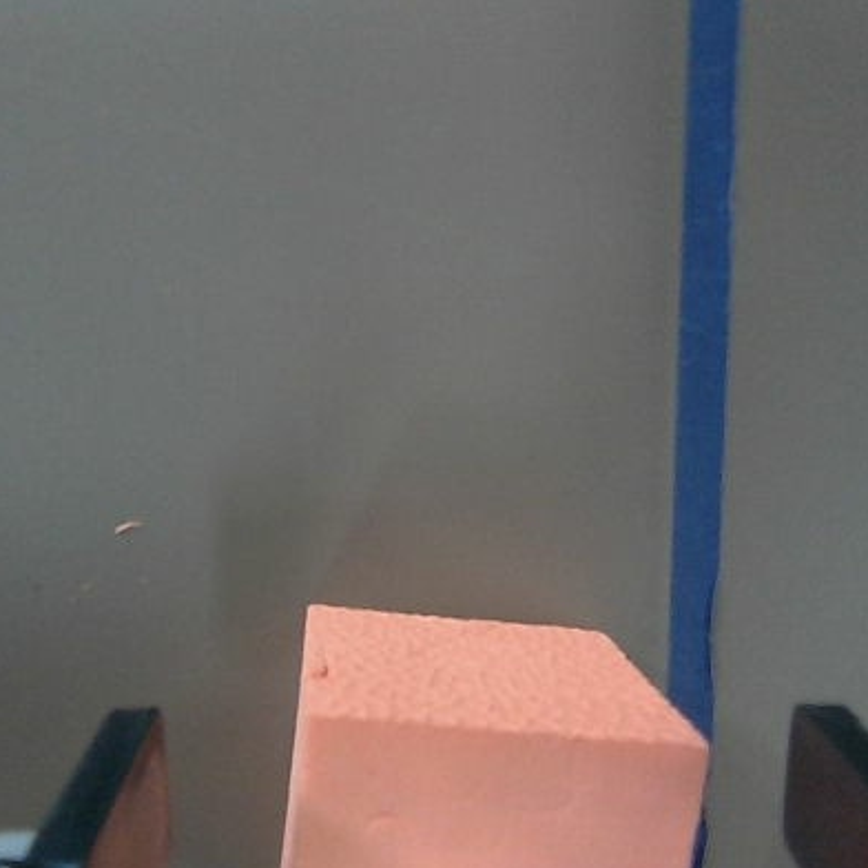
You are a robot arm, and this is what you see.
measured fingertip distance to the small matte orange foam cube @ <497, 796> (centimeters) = 1.3
